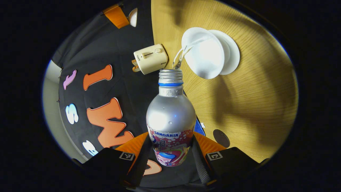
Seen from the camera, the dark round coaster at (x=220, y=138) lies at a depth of 0.224 metres.
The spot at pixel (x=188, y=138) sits 0.098 metres from the camera.
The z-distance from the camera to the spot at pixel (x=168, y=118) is 0.085 metres.
